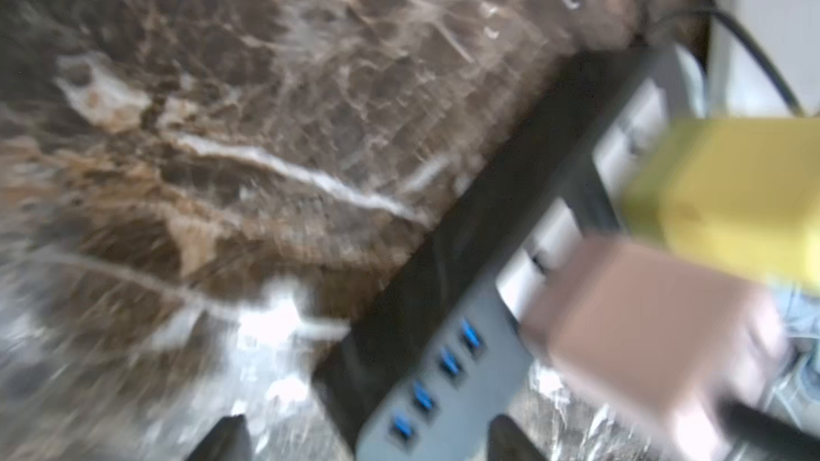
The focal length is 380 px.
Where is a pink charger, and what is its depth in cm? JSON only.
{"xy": [656, 333], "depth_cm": 9.2}
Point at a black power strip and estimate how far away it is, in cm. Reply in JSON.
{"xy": [422, 373], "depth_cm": 10.7}
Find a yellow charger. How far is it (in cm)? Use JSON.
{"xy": [747, 191], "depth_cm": 9.7}
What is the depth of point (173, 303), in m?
0.10
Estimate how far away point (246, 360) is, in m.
0.11
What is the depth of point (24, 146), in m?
0.08
